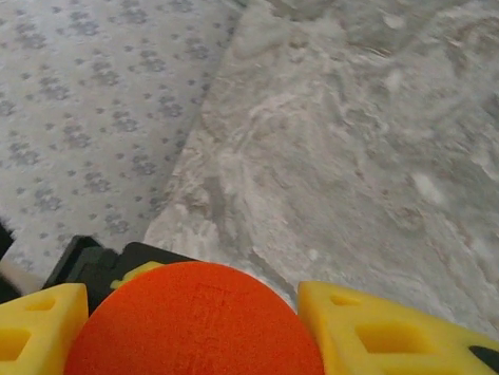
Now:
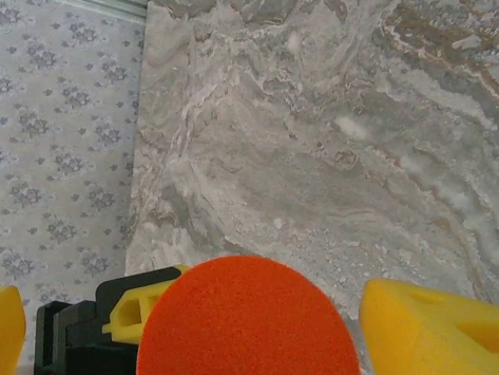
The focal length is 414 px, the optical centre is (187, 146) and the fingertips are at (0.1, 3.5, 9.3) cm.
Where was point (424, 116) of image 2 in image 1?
out of view
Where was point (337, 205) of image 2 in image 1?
[383, 260]
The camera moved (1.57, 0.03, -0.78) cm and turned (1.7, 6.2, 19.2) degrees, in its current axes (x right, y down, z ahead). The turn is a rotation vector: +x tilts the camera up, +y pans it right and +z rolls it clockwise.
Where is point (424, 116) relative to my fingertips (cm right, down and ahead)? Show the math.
Match in image 1: out of view, so can't triangulate
Estimated depth ≈ 27.6 cm
Right of the camera ≈ 16.0 cm
Down from the camera ≈ -2.0 cm
Offset = (right, down, depth) - fingertips = (16.0, -2.0, 27.6) - (0.1, 3.5, 9.3) = (15.9, -5.5, 18.3) cm
Between the fingers? no
